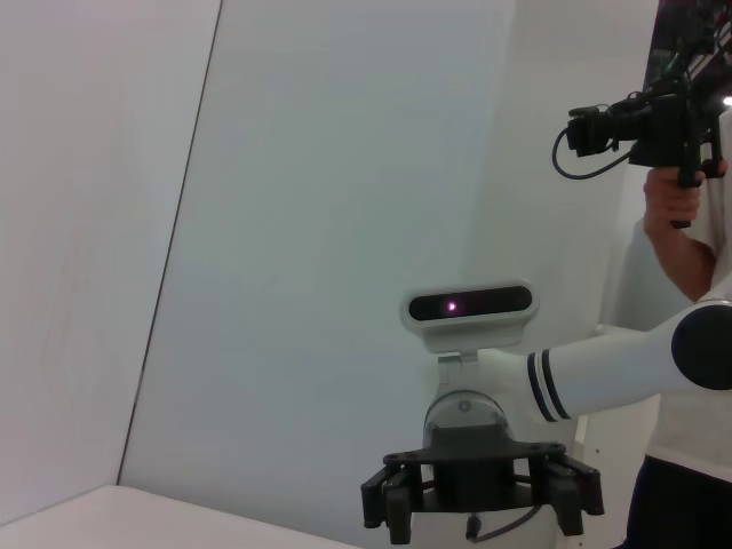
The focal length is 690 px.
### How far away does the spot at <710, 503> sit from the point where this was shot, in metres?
I'd say 0.952 m.

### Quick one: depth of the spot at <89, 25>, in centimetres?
About 67.5 cm.

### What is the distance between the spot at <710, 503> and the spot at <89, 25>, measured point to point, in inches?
~37.7 in

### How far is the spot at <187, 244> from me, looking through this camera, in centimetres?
The spot at <187, 244> sits about 95.0 cm away.

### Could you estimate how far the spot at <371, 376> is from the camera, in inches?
That's 37.1 in.

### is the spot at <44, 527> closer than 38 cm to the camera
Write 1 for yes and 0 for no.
0

